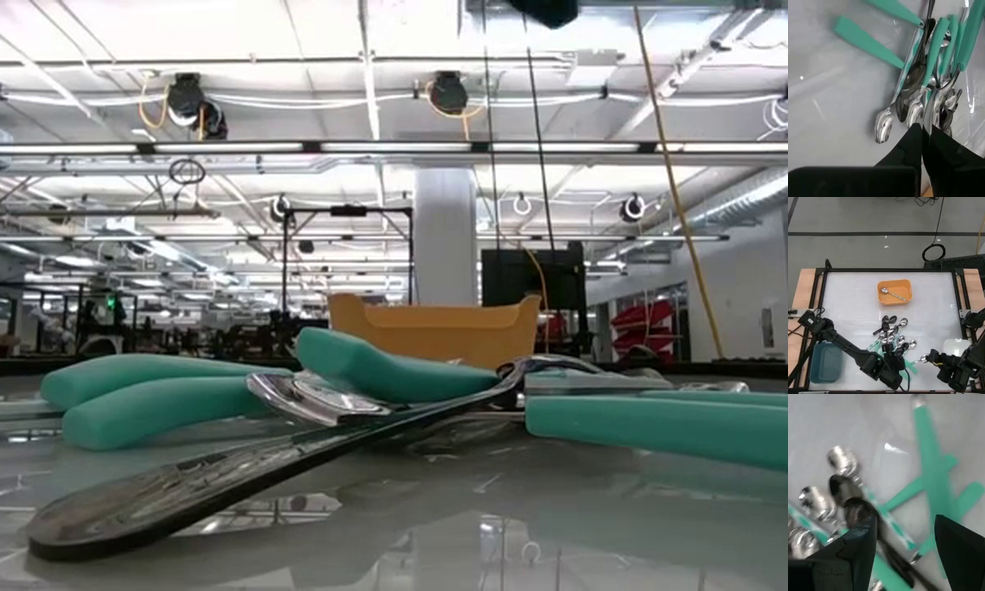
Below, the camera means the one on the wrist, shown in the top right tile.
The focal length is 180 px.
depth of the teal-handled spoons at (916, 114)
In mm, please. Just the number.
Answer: 305
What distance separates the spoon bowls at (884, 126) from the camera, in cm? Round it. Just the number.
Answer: 25
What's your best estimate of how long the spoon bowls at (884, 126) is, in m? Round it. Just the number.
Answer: 0.05
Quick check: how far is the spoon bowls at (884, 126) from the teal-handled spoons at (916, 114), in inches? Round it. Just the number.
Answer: 3
